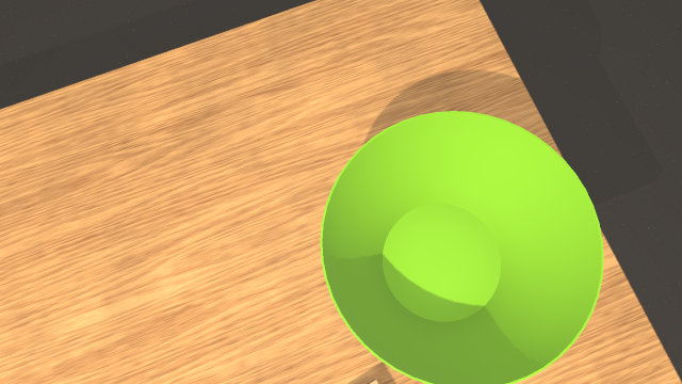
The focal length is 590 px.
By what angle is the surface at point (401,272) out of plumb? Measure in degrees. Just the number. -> 90
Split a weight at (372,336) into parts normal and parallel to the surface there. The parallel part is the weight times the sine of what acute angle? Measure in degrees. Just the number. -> 63
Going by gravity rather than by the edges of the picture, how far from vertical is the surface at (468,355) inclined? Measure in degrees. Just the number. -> 30
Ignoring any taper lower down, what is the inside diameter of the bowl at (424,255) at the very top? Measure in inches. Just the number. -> 9.3
